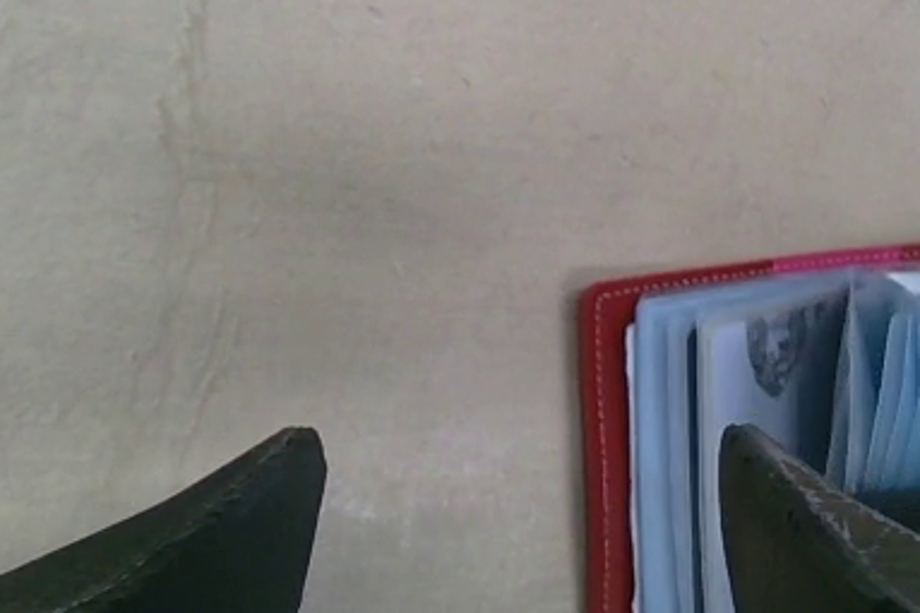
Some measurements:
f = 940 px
Operator: Side offset from my fingertips to the wallet at (x=705, y=294), in centimeters?
Robot: Right: 4.2 cm.
Operator: Along the approach vector, what's the offset from the TCP to the wallet at (x=705, y=294), in centimeters?
Robot: 7.3 cm.
